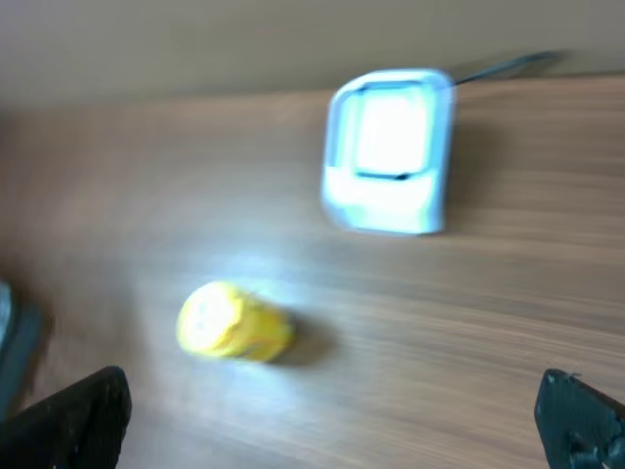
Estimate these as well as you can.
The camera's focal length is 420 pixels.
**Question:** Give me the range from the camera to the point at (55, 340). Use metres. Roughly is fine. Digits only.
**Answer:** 0.53

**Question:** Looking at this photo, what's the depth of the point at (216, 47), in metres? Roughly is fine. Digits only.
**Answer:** 0.50

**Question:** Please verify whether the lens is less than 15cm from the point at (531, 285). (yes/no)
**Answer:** No.

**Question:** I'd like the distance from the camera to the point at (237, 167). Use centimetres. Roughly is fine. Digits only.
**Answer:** 52

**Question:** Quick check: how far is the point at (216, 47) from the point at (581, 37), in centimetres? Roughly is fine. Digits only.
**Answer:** 38

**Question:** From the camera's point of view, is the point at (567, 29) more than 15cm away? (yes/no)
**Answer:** Yes.

